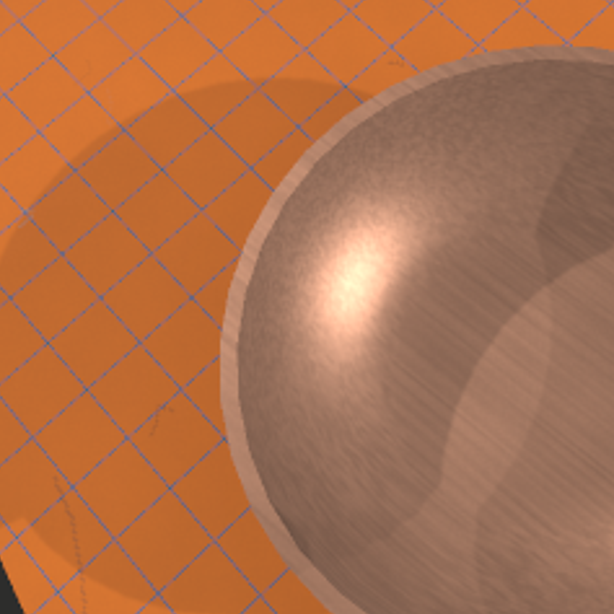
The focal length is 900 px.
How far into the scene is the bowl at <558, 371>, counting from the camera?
16.7 centimeters
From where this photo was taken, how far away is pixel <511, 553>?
15.7 centimeters
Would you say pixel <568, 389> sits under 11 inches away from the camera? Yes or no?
yes
